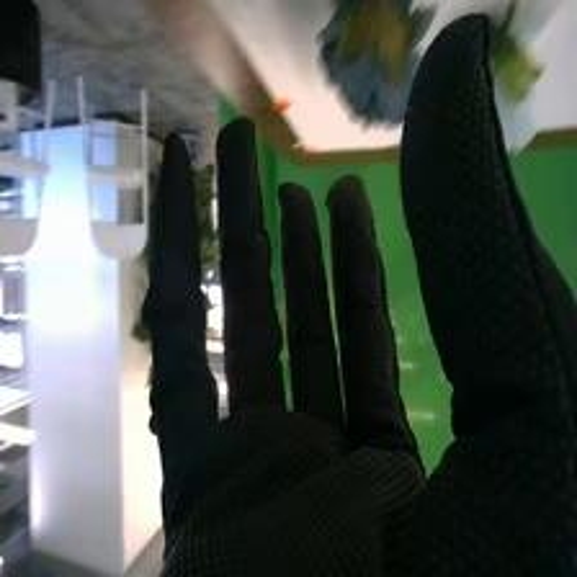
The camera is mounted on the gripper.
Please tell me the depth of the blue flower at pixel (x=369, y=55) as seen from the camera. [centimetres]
11.0 centimetres
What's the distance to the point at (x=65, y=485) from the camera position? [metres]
2.683 metres
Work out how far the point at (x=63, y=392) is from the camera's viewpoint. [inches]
104.9 inches
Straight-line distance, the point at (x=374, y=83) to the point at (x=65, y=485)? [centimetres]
351.2 centimetres
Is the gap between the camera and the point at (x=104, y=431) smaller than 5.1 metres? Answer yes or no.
Yes
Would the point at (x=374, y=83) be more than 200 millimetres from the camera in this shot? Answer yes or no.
No
